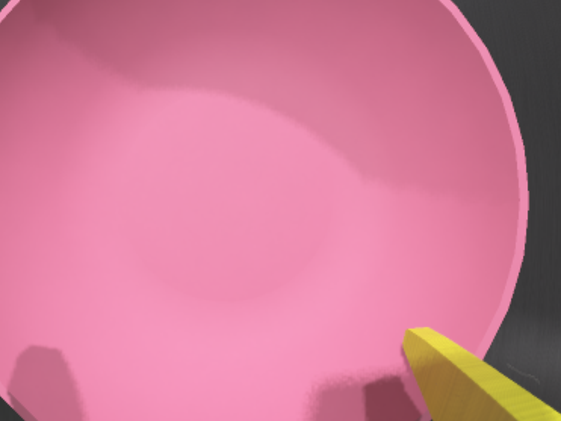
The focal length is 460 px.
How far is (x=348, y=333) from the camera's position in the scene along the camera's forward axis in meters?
0.130

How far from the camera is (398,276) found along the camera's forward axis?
0.132 meters

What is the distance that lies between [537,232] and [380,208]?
65mm

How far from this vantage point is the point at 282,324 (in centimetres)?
13.7

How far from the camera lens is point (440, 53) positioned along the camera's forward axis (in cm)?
12.3

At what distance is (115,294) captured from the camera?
5.23 inches

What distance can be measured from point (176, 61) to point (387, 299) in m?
0.100

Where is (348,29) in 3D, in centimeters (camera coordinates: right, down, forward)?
(2.3, -5.6, 13.4)

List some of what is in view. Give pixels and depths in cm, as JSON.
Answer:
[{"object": "bowl", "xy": [227, 199], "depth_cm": 14.0}]

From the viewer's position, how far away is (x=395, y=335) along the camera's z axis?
124 mm

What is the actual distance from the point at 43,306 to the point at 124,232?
0.114 feet

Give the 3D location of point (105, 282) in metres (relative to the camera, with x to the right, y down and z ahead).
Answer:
(-0.054, 0.023, 0.133)

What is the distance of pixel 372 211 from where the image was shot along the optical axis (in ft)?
0.463

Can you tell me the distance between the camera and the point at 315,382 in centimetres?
12.4
